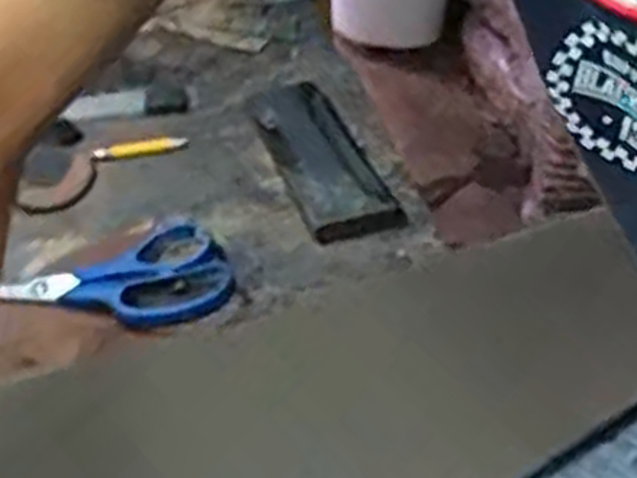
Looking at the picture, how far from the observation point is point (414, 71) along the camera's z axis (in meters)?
2.193

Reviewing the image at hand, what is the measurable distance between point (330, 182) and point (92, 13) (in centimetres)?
34.7

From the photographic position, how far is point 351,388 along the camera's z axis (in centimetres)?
52.1

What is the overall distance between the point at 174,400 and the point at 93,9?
0.842 feet

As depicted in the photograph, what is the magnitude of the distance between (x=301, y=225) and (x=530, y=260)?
0.483 ft

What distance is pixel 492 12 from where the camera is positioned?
6.917ft

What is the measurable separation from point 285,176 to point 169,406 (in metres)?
0.189

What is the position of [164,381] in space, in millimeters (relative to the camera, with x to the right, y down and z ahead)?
(-74, 67, 504)

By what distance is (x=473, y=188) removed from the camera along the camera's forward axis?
1.922 m

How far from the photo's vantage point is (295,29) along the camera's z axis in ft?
2.566

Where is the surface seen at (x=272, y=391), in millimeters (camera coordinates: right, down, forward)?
(-23, 74, 513)

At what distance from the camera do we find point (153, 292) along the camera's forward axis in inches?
22.51

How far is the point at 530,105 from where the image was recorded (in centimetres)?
186.3

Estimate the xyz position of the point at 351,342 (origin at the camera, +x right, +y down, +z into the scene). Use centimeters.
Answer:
(1.7, 5.1, 52.2)

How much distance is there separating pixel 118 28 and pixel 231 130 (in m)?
0.390

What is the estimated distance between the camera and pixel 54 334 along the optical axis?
559mm

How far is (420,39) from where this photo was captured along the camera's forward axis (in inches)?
88.29
